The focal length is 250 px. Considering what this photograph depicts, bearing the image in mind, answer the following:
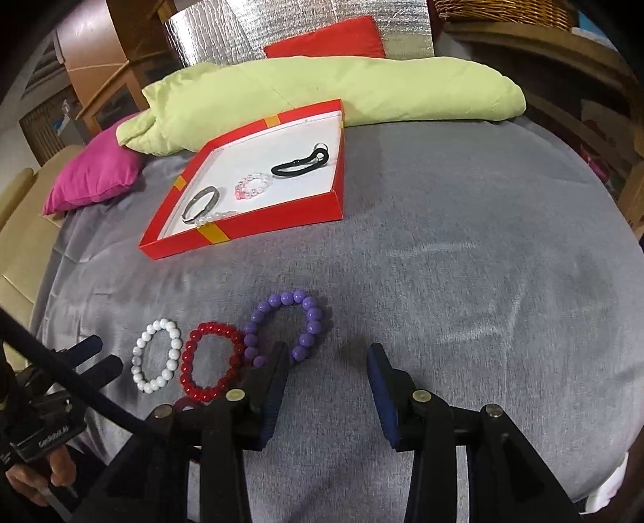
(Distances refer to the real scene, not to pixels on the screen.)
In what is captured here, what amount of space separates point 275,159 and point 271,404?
307mm

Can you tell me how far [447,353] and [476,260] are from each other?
7.6 centimetres

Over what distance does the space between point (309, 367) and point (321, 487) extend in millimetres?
77

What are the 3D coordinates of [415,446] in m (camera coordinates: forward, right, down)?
(0.059, 0.030, 0.059)

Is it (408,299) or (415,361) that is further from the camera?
(408,299)

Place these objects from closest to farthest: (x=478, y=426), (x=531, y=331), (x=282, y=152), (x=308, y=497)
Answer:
(x=478, y=426) < (x=308, y=497) < (x=531, y=331) < (x=282, y=152)

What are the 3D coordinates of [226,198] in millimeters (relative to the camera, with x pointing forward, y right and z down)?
(291, -120, -81)

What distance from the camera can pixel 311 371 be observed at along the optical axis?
141 millimetres

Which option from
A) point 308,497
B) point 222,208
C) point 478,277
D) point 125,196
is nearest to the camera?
point 308,497

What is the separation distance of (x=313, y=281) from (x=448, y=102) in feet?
1.189

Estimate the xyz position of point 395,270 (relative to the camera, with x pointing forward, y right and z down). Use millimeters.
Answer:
(171, 52, 6)

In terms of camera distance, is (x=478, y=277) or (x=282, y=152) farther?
(x=282, y=152)

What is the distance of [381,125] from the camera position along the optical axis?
0.349m

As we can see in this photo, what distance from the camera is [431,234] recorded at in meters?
0.185

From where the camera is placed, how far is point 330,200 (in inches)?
7.73

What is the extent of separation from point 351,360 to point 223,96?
46.4 centimetres

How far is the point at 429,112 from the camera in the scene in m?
0.322

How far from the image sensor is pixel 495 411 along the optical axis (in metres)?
0.059

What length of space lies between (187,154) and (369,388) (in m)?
0.580

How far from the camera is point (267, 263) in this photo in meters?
0.206

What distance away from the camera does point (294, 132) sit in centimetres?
35.8

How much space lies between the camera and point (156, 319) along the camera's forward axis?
20.1 cm
